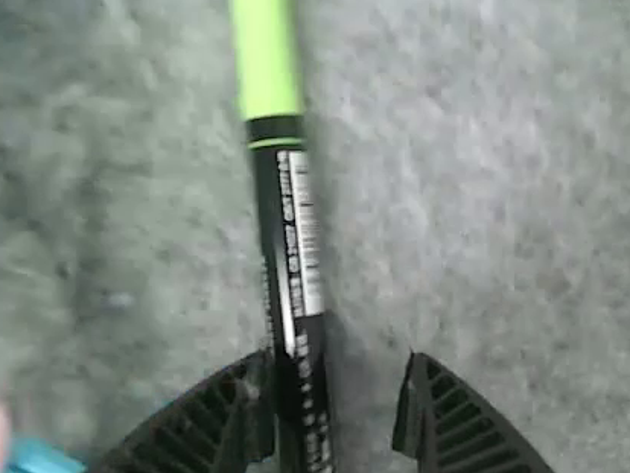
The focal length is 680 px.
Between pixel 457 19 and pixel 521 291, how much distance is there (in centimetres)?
5.6

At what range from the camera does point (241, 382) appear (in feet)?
0.390

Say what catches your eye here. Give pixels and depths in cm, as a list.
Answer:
- lime-green cap (268, 47): 13.0 cm

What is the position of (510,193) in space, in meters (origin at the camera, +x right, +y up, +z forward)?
(0.039, 0.009, 0.137)

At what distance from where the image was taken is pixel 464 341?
0.136 metres

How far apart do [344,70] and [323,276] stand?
0.133ft

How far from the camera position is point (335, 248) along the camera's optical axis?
0.135 m

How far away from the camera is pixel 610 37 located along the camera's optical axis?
0.458ft

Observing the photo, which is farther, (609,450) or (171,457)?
(609,450)

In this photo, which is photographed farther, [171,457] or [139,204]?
[139,204]

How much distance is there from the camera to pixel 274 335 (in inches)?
5.09

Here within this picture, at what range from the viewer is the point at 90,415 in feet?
0.429

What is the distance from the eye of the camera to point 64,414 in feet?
0.427

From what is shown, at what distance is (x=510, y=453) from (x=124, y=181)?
85 millimetres

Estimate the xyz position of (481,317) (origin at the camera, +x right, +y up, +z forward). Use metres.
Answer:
(0.033, -0.016, 0.136)

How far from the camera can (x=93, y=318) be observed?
13.2 cm

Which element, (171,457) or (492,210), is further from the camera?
(492,210)

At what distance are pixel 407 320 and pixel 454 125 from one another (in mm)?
40
